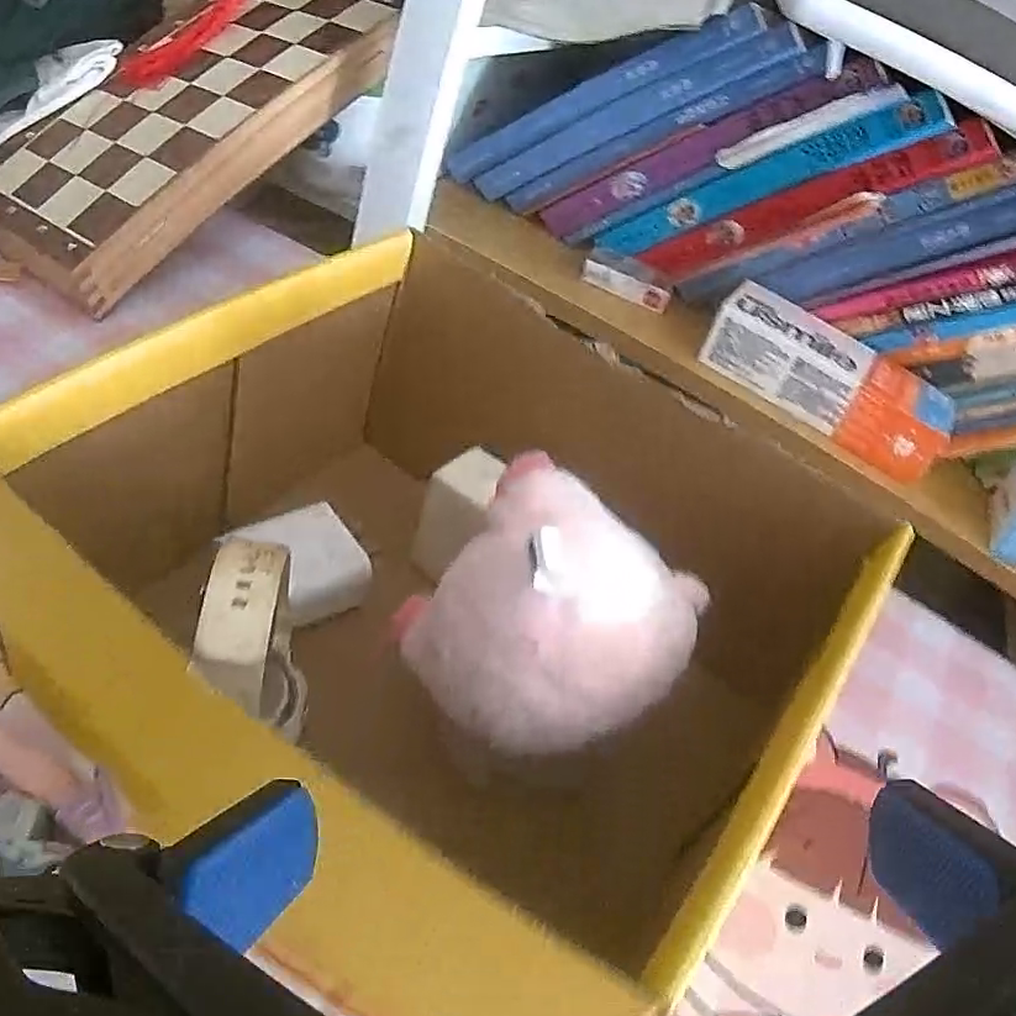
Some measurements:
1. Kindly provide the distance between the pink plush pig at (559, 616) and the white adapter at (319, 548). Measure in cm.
approximately 14.0 cm
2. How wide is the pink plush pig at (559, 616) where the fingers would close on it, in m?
approximately 0.074 m
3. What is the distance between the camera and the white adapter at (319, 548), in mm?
approximately 347 mm
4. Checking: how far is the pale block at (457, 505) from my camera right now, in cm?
approximately 36.0 cm
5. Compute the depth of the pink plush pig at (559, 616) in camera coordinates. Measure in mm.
approximately 247 mm
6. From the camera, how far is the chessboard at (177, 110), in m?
approximately 0.449 m
